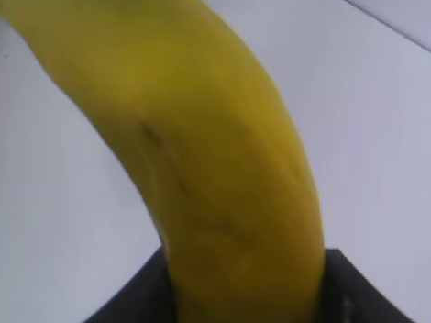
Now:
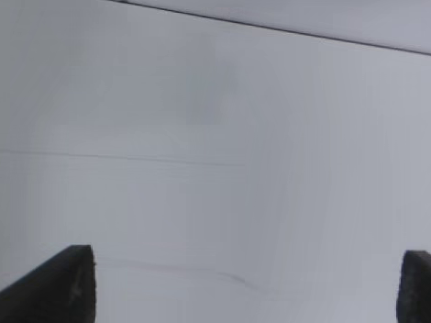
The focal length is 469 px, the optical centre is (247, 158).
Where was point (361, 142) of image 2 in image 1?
[382, 124]
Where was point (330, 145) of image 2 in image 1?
[356, 117]
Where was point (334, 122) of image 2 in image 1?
[366, 99]
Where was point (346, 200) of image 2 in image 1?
[353, 167]
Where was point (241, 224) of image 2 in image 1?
hidden
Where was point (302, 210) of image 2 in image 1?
[314, 163]
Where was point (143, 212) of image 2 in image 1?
hidden
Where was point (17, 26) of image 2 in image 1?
out of view
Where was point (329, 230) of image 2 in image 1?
[330, 187]
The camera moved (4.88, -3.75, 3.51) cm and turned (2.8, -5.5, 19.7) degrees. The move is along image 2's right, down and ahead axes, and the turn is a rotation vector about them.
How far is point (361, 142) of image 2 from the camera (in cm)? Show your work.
Match in image 1: (382, 124)
Lens distortion: small
Without the rotation = (382, 124) rotated by (-2.8, 5.5, -19.7) degrees = (414, 93)
Shift in x = 414 - 361 = 53 px
Pixels from centre = 414 - 247 = 167 px
Depth = (focal length · move right - pixels from centre · move ahead) / shift = (469 · 4.88 - 167 · 3.51) / 53 = (2288.72 - 586.17) / 53 = 1702.55 / 53 = 32.1 cm
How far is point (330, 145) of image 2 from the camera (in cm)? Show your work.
Match in image 1: (356, 117)
Lens distortion: small
Without the rotation = (356, 117) rotated by (-2.8, 5.5, -19.7) degrees = (386, 96)
Shift in x = 386 - 330 = 56 px
Pixels from centre = 386 - 247 = 139 px
Depth = (focal length · move right - pixels from centre · move ahead) / shift = (469 · 4.88 - 139 · 3.51) / 56 = (2288.72 - 487.89) / 56 = 1800.83 / 56 = 32.2 cm
